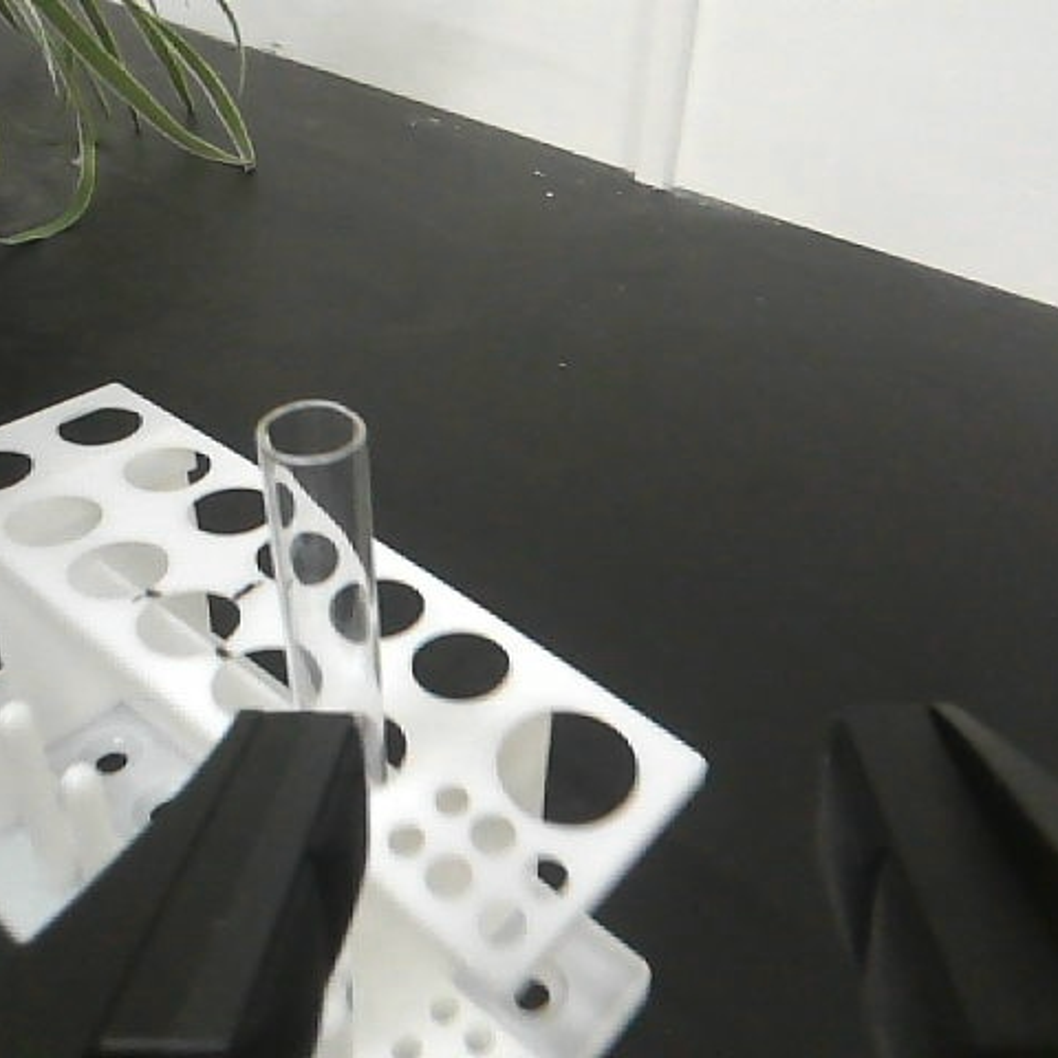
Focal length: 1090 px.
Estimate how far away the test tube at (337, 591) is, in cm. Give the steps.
Real size ≈ 1.7 cm
Endpoints: (281, 596), (375, 589)
Size in pixels = √((375 - 281)² + (596 - 589)²) = 94 px
Depth = focal length · real size / size in pixels = 1090 · 1.7 / 94 = 19.7 cm
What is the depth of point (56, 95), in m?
0.829
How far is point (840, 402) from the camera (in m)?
0.575
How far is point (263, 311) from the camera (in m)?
0.591
